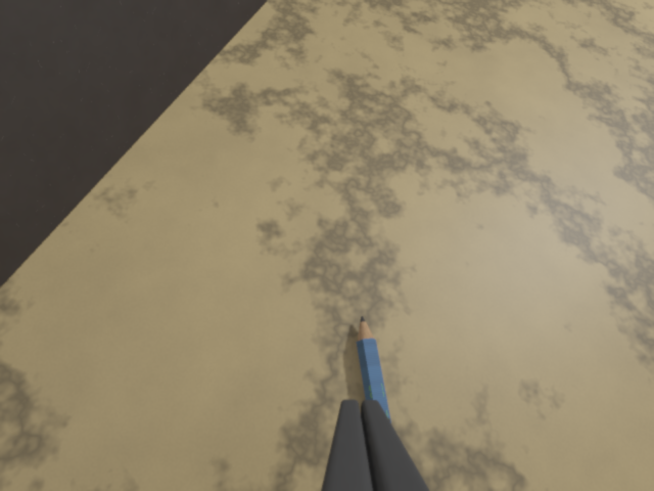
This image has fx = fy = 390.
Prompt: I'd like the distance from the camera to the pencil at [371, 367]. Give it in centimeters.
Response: Approx. 15.4 centimetres

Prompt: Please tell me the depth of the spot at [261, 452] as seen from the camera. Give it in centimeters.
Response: Approx. 14.3 centimetres

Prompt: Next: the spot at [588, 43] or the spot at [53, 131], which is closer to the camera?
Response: The spot at [588, 43]

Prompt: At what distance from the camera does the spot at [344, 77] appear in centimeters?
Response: Approx. 24.4 centimetres

